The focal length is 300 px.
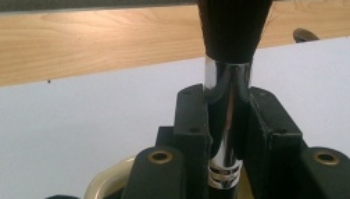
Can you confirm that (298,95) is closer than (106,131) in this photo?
No

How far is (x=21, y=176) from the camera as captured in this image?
21.6 cm

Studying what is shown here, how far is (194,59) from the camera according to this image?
32.2 cm

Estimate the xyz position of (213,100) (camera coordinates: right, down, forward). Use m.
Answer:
(0.012, 0.000, 0.093)

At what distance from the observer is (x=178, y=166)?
71 mm

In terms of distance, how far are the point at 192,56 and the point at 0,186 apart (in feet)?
0.748

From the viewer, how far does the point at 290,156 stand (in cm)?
7.7

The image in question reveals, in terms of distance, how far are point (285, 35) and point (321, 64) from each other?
0.077 metres

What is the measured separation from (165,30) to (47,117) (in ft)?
0.593

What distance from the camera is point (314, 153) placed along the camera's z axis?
0.073 metres

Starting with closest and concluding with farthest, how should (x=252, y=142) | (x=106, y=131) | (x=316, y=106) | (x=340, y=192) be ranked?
1. (x=340, y=192)
2. (x=252, y=142)
3. (x=106, y=131)
4. (x=316, y=106)

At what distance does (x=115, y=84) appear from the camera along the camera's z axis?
279 millimetres

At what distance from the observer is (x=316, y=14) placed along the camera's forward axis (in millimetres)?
479

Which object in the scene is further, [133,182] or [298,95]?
[298,95]

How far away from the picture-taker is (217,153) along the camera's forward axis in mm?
97

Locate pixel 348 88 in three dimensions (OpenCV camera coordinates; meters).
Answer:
(0.215, -0.014, 0.361)
